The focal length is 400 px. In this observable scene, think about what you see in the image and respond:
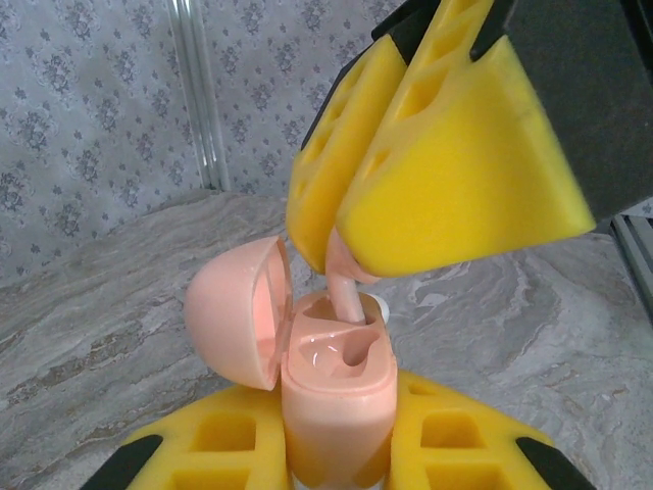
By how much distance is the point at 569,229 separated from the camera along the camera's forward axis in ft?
0.213

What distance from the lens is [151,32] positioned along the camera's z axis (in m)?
0.673

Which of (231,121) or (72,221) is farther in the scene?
(231,121)

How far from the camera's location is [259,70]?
0.724 m

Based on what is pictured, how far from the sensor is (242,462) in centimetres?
6.1

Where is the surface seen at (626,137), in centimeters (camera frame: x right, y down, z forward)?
(5.0, -1.8, 6.7)

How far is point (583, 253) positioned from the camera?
502 millimetres

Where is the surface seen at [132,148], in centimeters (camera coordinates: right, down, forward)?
(-33.7, -16.4, 67.2)

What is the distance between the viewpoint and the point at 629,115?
0.218 feet

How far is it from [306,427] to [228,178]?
0.839 metres

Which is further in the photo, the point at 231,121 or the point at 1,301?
the point at 231,121

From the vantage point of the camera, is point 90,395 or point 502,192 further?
point 90,395

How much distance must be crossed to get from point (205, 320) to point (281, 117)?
72.8cm

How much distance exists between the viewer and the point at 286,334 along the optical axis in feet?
0.253

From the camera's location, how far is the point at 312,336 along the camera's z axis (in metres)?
0.077

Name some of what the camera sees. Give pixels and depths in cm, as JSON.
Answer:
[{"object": "open charging case", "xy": [337, 383], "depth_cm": 6.7}]

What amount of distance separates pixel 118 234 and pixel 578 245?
0.658 m

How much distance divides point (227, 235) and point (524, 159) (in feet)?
1.846
